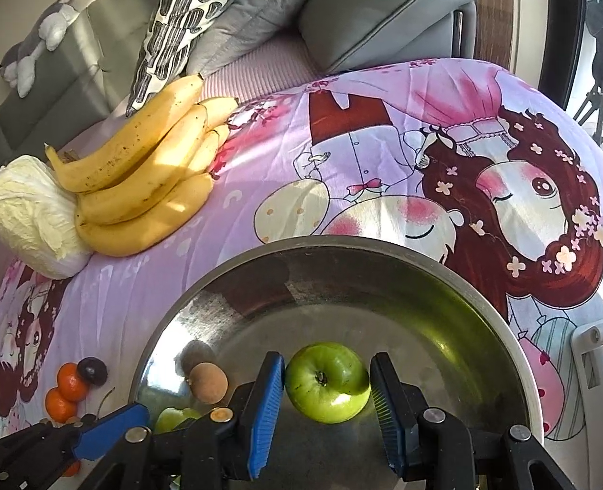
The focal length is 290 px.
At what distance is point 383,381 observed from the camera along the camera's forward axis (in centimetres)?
8.8

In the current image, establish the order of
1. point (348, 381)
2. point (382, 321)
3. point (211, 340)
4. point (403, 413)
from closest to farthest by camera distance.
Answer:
1. point (403, 413)
2. point (348, 381)
3. point (382, 321)
4. point (211, 340)

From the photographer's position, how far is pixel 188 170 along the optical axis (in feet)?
0.879

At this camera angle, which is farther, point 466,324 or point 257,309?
point 257,309

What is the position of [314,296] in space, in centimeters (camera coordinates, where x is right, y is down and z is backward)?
(0.8, 3.2, -17.9)

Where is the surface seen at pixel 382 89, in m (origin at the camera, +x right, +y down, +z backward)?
(0.088, -0.182, -0.296)

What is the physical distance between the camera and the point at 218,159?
309 mm

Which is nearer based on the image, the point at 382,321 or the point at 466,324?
the point at 466,324

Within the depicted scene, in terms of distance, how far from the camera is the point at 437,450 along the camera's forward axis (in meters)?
0.053

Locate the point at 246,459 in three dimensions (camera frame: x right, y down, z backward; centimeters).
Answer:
(-1.6, 5.4, -6.0)

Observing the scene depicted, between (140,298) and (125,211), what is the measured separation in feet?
0.270

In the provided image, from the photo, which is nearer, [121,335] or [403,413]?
[403,413]

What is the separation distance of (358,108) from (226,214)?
17.5 cm

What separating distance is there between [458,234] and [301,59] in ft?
1.301

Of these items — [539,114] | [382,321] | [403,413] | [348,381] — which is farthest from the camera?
[539,114]

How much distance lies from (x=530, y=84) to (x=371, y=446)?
86.8cm

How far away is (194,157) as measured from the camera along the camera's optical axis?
269 mm

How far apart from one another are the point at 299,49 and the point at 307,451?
21.51 inches

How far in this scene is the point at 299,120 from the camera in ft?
0.986

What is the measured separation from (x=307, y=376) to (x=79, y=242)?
31.9 centimetres

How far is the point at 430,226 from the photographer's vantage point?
180mm

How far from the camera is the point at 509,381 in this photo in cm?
9.9

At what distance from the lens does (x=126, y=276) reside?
258 millimetres
